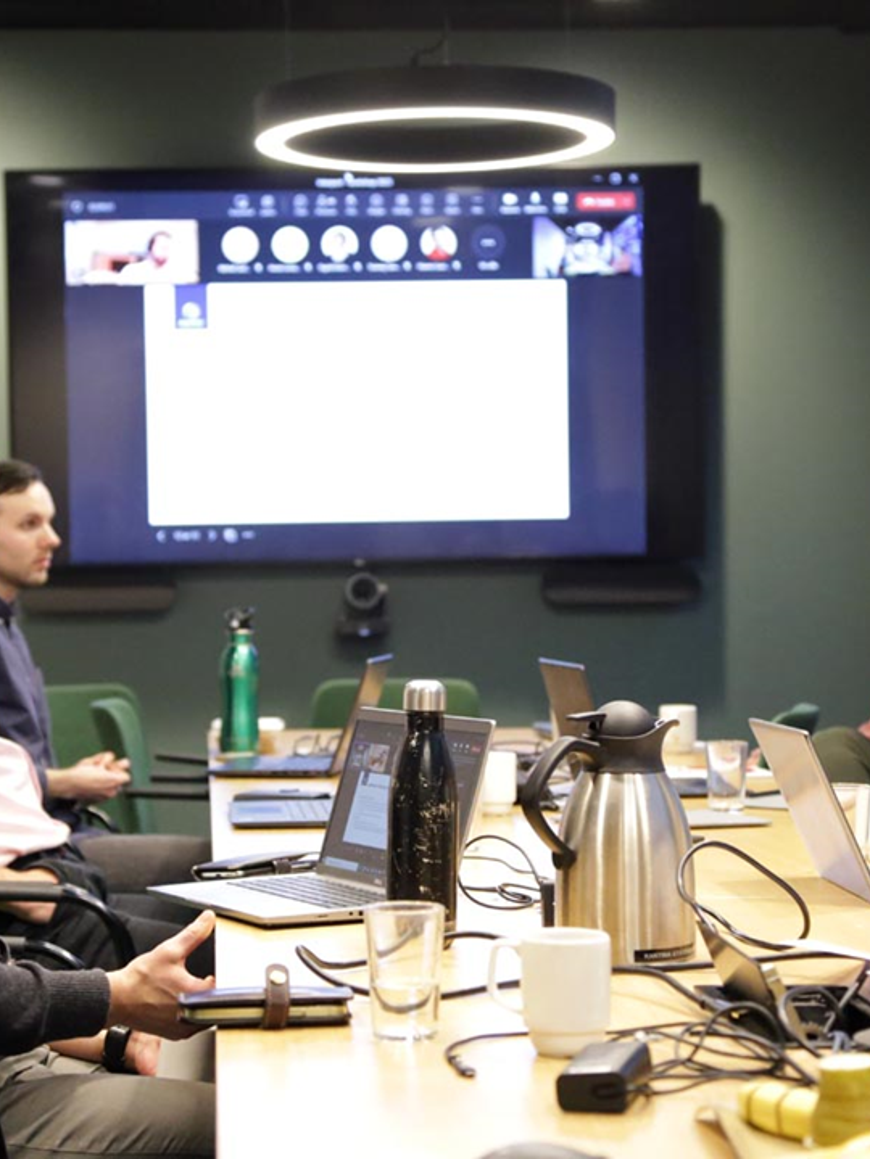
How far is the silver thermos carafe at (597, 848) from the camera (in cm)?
200.4
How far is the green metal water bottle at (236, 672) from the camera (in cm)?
459.4
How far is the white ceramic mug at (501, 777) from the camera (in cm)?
335.7
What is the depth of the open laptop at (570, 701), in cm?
375.8
